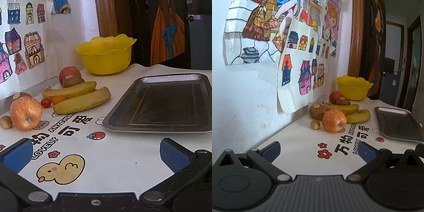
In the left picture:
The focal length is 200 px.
Between the small brown fruit at 5,121 and the white printed cloth at 120,155, the lens is nearest to the white printed cloth.
Of the yellow bowl at 106,54 and the metal tray at 165,103, the one nearer the lens is the metal tray.
In reality, the yellow bowl at 106,54 is 0.17 metres wide.
The z-distance from the camera to the red-orange apple at 25,112 is 0.34 metres.
